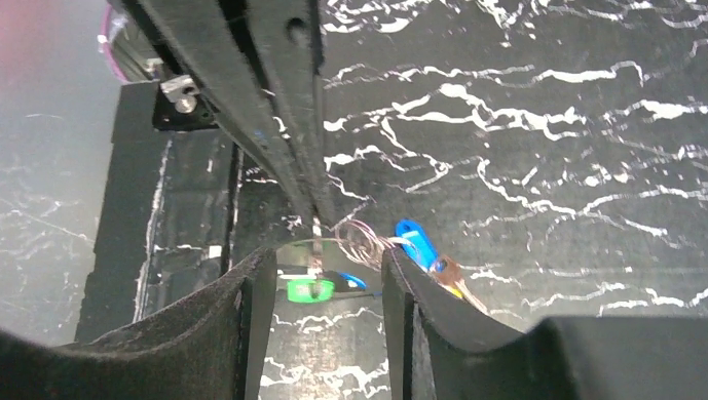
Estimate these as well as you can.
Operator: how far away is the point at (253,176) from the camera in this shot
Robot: 38.3 cm from the camera.
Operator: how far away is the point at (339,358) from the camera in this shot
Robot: 32.2 cm from the camera.
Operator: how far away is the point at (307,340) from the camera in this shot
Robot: 33.0 cm from the camera.
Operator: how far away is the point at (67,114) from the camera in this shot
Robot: 43.8 cm from the camera.
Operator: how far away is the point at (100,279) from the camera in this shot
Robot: 37.1 cm from the camera.
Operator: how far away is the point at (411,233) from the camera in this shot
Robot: 33.7 cm from the camera.
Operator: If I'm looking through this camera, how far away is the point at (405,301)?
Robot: It's roughly 9.5 cm from the lens.
